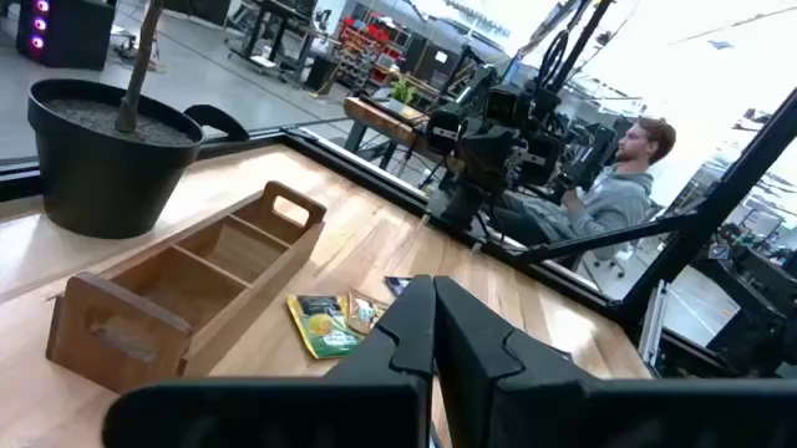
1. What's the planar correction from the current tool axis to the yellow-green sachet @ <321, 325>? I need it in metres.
0.077 m to the left, then 0.135 m down
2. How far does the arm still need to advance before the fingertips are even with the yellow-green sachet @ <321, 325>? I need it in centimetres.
19.1 cm
